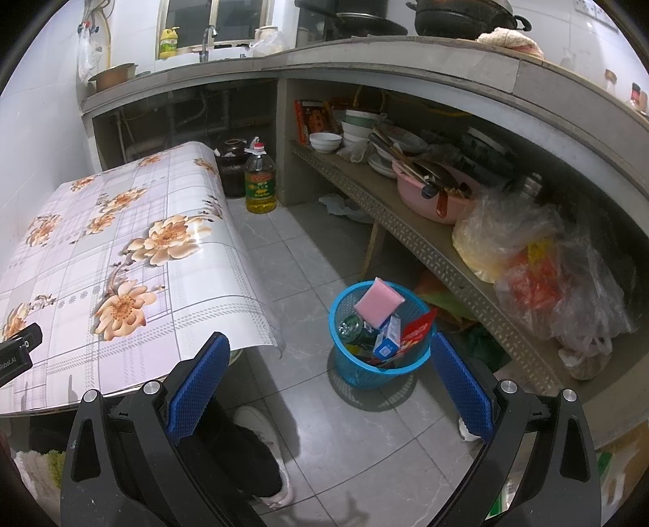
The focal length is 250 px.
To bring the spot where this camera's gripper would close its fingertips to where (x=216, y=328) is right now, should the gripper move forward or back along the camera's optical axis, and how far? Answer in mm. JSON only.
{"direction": "forward", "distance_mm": 71}

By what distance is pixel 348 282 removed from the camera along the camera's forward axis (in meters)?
0.916

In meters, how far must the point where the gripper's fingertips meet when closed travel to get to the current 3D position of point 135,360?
0.187

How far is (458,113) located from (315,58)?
489mm

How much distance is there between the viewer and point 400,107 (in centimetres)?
96.4

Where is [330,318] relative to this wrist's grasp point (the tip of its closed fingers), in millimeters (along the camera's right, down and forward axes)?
(-2, 77, 407)

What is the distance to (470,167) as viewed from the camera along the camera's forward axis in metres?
0.643

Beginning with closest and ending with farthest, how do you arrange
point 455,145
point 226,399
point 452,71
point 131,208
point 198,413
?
point 198,413, point 452,71, point 131,208, point 226,399, point 455,145

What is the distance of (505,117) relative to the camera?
0.784 ft

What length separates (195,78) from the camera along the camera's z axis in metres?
0.773

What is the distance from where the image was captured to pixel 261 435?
1.464 feet

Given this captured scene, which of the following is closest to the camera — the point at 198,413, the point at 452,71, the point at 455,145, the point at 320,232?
the point at 198,413

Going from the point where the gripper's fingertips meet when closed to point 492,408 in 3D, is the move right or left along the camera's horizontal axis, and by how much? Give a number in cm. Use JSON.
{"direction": "right", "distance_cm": 5.0}

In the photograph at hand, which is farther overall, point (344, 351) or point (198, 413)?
point (344, 351)

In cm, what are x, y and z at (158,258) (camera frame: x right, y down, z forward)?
(-21.4, -1.1, 25.6)

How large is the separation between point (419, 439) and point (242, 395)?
1.589 feet

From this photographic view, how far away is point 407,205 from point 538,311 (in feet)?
1.383

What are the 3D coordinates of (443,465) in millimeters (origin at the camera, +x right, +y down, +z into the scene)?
(298, 527, 450)

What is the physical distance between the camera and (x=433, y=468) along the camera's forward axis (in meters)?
0.447

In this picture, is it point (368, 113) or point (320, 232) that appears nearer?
point (368, 113)

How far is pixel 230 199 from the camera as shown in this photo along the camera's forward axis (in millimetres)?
1293

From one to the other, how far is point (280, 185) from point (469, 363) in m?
1.230

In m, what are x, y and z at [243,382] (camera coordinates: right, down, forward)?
(-0.239, 0.315, 0.599)

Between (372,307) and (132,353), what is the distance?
20.43 inches

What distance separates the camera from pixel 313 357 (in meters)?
0.683

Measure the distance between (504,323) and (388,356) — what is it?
0.794 ft

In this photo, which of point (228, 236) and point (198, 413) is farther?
point (228, 236)
